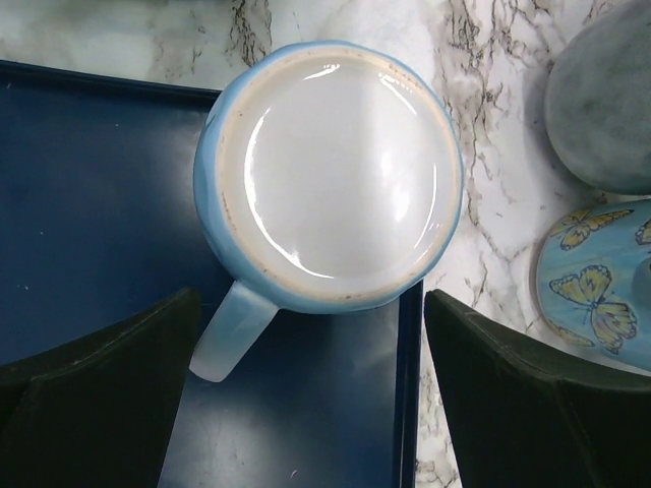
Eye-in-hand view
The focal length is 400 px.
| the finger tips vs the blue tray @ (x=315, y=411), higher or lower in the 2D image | Higher. |
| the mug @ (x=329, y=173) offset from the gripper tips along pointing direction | 7 mm. |
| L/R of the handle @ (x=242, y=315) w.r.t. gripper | Left. |
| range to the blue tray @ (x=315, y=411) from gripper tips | 82 mm. |
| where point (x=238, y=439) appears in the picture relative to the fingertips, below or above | Below. |
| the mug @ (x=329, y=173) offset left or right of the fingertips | Right: 7 mm. |
